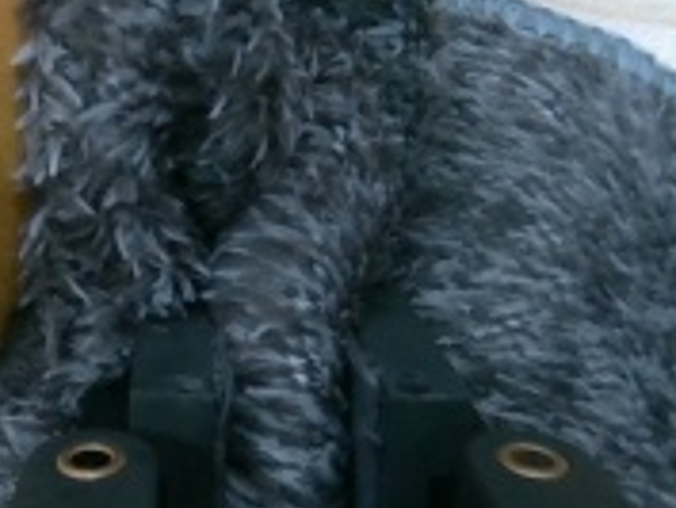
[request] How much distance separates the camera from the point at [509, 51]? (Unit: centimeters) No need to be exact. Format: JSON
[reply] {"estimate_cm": 12}
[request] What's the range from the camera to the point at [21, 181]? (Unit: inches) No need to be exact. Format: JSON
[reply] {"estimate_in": 3}
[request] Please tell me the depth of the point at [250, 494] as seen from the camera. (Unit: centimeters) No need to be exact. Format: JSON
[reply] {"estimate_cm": 8}
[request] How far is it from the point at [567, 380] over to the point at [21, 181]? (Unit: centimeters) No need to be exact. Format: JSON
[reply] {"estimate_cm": 7}
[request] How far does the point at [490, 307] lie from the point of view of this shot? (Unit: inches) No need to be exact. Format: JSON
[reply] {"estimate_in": 4}
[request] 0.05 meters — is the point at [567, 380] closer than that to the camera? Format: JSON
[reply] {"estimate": false}
